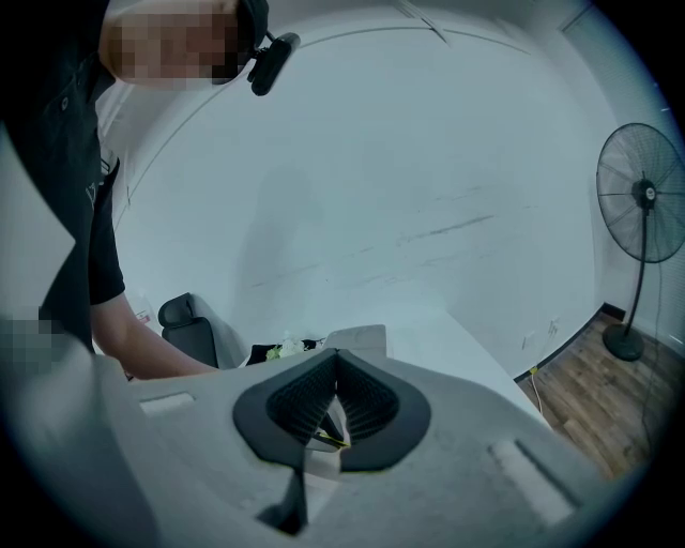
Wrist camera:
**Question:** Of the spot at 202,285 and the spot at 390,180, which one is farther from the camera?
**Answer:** The spot at 202,285

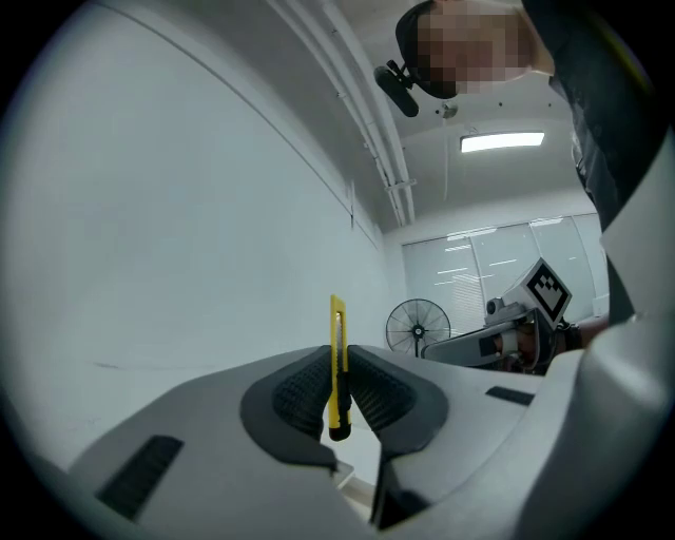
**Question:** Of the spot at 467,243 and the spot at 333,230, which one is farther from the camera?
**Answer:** The spot at 467,243

